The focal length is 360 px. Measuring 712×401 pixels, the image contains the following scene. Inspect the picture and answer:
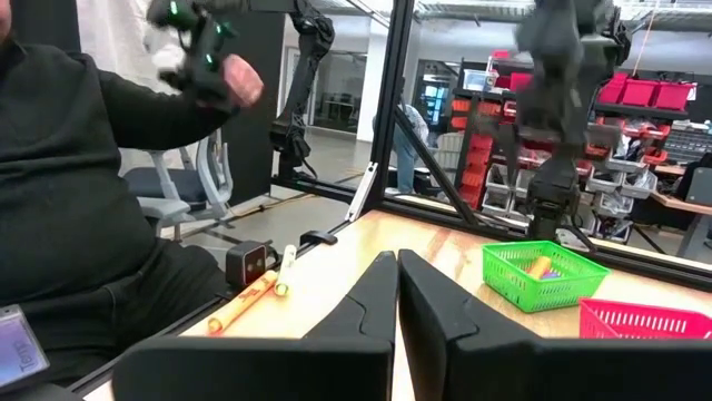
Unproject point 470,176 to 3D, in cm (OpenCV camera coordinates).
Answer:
(79.8, -17.8, 255.6)

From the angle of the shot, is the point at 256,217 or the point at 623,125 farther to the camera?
the point at 256,217

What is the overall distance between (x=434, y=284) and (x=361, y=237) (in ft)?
1.883

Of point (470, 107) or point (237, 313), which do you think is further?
point (470, 107)

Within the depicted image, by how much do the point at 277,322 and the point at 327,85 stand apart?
4.689m

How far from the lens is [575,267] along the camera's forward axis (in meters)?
0.541

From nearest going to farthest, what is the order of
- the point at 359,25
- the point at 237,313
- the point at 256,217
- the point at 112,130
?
1. the point at 237,313
2. the point at 112,130
3. the point at 256,217
4. the point at 359,25

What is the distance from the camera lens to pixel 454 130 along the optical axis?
2.657 meters

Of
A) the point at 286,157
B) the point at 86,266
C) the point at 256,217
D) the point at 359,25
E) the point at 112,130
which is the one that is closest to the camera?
the point at 86,266

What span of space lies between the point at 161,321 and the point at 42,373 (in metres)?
0.201

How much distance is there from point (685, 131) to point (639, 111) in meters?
1.322

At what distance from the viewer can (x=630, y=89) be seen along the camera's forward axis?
1.811 meters

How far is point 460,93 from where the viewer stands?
2.634 metres

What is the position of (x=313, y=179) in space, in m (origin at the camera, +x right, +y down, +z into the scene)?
(-0.110, -0.054, 0.900)

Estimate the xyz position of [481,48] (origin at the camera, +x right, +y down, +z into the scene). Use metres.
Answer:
(1.527, -1.888, 4.430)

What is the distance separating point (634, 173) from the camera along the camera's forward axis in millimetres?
1850

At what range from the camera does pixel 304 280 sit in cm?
48.3

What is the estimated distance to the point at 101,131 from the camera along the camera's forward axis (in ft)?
2.033

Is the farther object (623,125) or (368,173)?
(623,125)

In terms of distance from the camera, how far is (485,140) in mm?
2460

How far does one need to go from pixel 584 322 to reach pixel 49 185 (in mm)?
754

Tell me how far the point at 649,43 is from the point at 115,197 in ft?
14.955

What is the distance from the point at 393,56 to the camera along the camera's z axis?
28.61 inches
